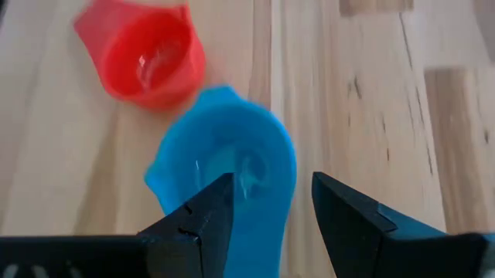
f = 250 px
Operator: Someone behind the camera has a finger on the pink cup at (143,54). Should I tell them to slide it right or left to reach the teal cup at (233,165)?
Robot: Right
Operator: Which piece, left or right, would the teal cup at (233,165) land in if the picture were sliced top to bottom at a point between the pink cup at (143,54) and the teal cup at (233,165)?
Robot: Right
